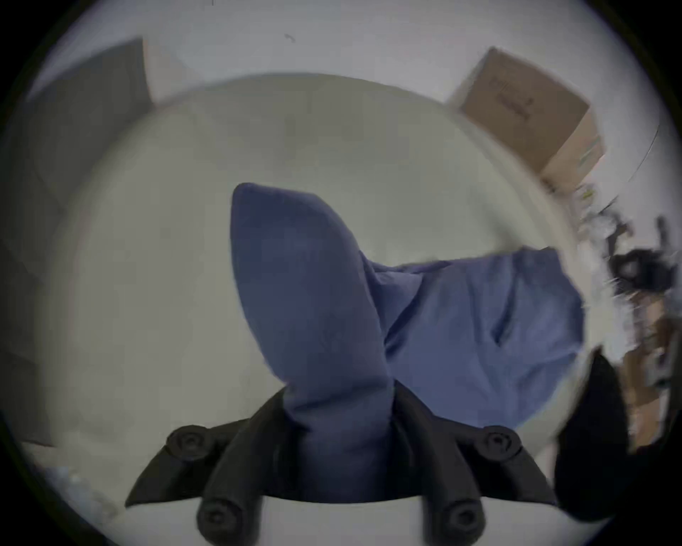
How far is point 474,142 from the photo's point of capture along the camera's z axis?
16.64 inches

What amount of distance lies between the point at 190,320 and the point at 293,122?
13.47 inches

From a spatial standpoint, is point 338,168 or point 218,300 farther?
point 338,168

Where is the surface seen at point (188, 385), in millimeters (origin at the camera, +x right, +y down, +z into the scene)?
(-113, 82, 106)

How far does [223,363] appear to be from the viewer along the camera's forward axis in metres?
0.119

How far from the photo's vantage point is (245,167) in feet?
0.692

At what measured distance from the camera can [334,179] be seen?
21.6 cm

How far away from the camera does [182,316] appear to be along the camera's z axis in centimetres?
12.7

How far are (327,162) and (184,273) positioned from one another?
0.204 meters

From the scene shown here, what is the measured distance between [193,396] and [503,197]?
50.9cm

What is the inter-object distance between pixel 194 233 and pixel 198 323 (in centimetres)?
9.0

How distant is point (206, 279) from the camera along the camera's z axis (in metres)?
0.144

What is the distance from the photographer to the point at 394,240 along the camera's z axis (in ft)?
0.614

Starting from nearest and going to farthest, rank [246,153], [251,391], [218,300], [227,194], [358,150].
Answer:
[251,391]
[218,300]
[227,194]
[246,153]
[358,150]

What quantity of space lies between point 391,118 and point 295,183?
339mm

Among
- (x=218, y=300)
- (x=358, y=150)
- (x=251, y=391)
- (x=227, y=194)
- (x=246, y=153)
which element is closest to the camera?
(x=251, y=391)

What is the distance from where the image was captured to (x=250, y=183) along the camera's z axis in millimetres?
196

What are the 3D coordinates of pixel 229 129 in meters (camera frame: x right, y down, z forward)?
(-0.196, -0.254, 0.259)

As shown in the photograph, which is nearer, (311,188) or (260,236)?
(311,188)

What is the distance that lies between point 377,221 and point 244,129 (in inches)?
11.17

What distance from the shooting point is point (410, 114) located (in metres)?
0.414

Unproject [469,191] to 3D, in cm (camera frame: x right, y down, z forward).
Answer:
(20.1, -13.0, 26.1)

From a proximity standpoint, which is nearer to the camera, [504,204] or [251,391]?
[251,391]
